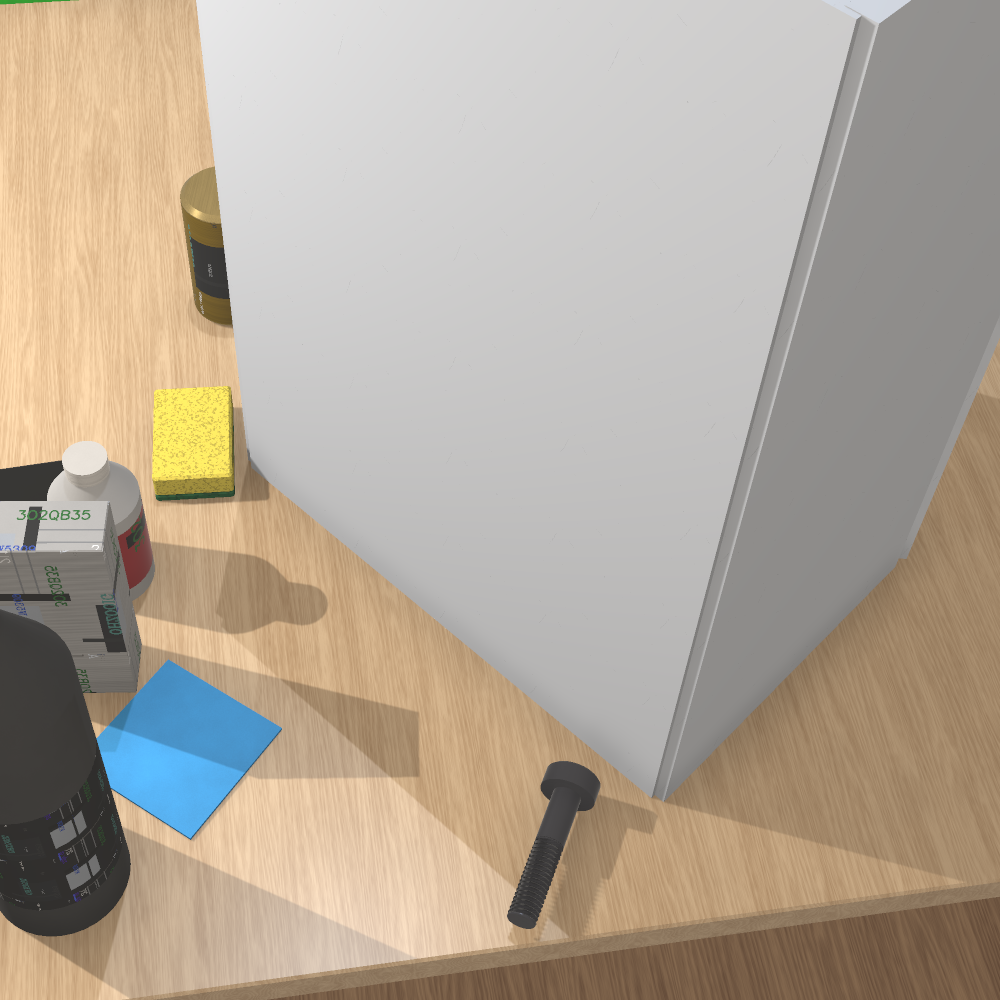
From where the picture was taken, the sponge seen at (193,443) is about 1245 mm away.
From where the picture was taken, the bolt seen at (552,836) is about 1058 mm away.
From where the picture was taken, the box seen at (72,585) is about 1035 mm away.
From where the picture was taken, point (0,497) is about 1228 mm away.
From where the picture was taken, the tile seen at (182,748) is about 1113 mm away.
